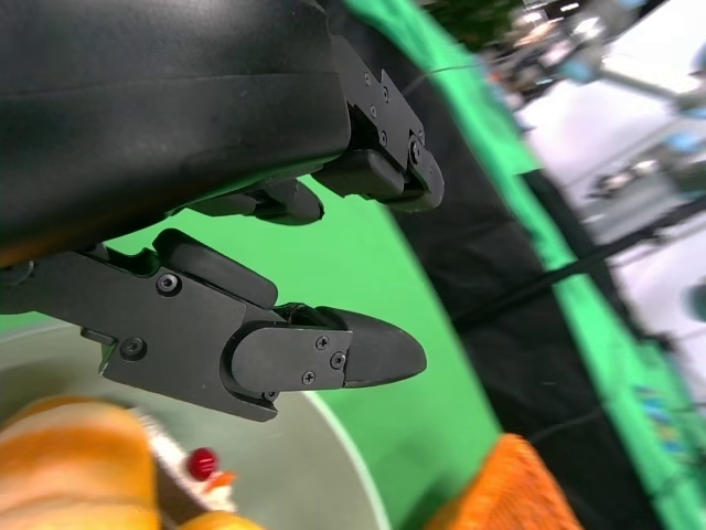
please estimate depth for the point at x=542, y=485
Answer in centimeters. Round it. Return JSON.
Answer:
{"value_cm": 35}
please estimate depth for the point at x=609, y=505
Answer in centimeters. Round it. Return JSON.
Answer:
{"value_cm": 74}
please estimate depth for the point at x=67, y=301
Answer in centimeters. Round it. Return JSON.
Answer:
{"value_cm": 8}
please estimate depth for the point at x=290, y=334
Answer in centimeters. Round it. Return JSON.
Answer:
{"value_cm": 11}
please estimate depth for the point at x=3, y=274
Answer in centimeters. Round it. Return JSON.
Answer:
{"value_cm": 7}
